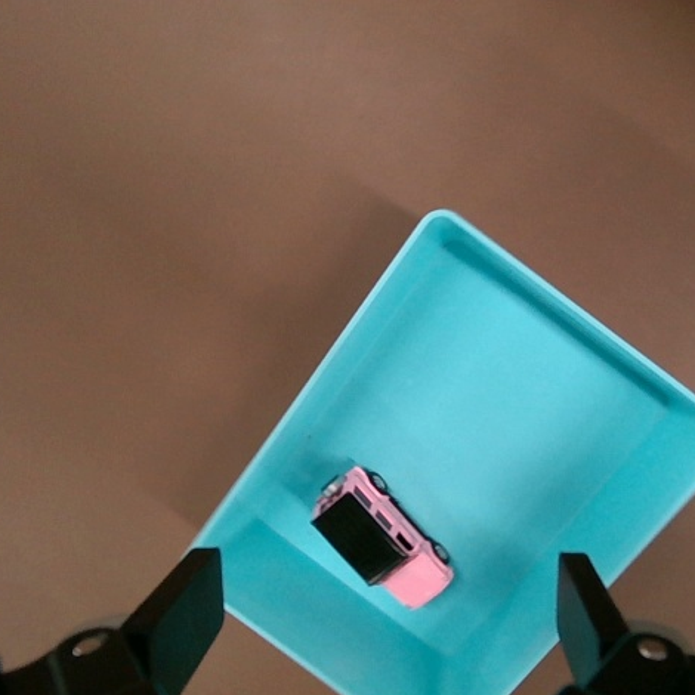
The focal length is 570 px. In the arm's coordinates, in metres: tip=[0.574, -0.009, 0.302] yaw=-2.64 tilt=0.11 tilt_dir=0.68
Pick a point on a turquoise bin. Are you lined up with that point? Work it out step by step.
Turquoise bin: at (533, 441)
Where the gripper would land: (456, 378)
Gap right in the image ≈ 0.061 m
Gap up in the image ≈ -0.052 m
Image right, in the arm's axes = (cos(yaw), sin(yaw)) = (cos(-2.64), sin(-2.64)) = (-0.877, -0.481)
Image up, in the arm's axes = (-sin(yaw), cos(yaw)) = (0.481, -0.877)
Move = gap right × image right + gap up × image up = 0.061 × (-0.877, -0.481) + (-0.052) × (0.481, -0.877) = (-0.079, 0.016) m
Target = tip + move = (0.574, -0.009) + (-0.079, 0.016) = (0.495, 0.007) m
Length of the move = √((-0.079)² + 0.016²) = 0.081 m
Lined up (within 0.02 m)? 0.081 ≥ 0.02, so no
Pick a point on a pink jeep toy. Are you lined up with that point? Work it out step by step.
Pink jeep toy: at (358, 516)
Where the gripper would land: (456, 378)
Gap right in the image ≈ -0.072 m
Gap up in the image ≈ -0.098 m
Image right, in the arm's axes = (cos(yaw), sin(yaw)) = (cos(-2.64), sin(-2.64)) = (-0.877, -0.481)
Image up, in the arm's axes = (-sin(yaw), cos(yaw)) = (0.481, -0.877)
Move = gap right × image right + gap up × image up = -0.072 × (-0.877, -0.481) + (-0.098) × (0.481, -0.877) = (0.016, 0.121) m
Target = tip + move = (0.574, -0.009) + (0.016, 0.121) = (0.590, 0.112) m
Length of the move = √(0.016² + 0.121²) = 0.122 m
Lined up (within 0.02 m)? 0.122 ≥ 0.02, so no
